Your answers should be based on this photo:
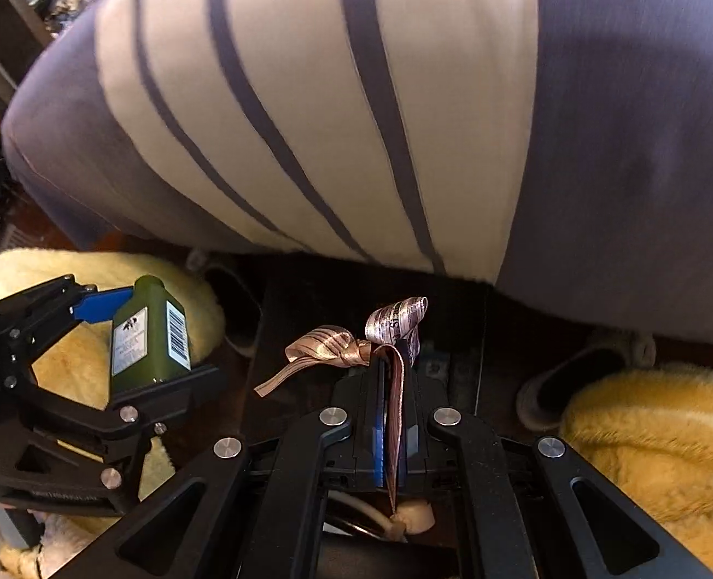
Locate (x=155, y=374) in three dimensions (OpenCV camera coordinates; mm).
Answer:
(-79, 34, 112)

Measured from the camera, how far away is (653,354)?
29.8 cm

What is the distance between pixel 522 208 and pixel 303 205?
112 mm

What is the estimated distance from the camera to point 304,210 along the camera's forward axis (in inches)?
7.26

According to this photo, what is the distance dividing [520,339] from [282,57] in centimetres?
43.6

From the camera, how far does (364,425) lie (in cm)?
8.1

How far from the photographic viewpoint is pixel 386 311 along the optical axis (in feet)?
0.391

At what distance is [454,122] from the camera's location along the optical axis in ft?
0.297

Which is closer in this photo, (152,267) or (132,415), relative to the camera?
(132,415)

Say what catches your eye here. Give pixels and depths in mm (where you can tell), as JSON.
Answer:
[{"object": "brown striped ribbon bow", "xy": [352, 348], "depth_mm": 125}, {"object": "yellow fluffy rug", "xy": [686, 468]}]

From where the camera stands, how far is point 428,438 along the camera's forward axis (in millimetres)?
76

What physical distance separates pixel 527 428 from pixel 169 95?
1.652 feet

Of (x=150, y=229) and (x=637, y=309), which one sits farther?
(x=150, y=229)

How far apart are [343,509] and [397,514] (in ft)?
0.241

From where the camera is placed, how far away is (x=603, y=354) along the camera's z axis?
1.102ft

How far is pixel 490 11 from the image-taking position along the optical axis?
0.182 ft

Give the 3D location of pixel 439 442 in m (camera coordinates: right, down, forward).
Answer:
(0.019, 0.037, 0.075)
